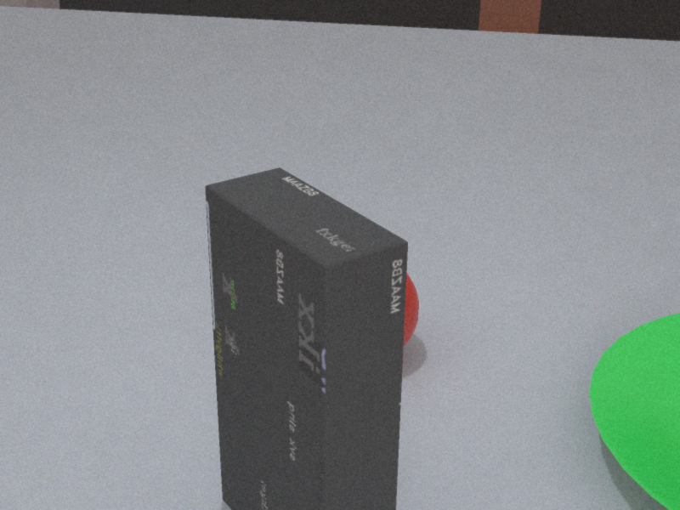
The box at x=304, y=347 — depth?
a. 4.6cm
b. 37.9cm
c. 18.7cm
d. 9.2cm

b

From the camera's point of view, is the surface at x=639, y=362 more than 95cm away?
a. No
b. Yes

a

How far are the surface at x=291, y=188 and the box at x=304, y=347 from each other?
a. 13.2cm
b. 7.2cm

b

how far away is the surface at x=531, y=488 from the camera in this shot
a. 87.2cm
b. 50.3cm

b

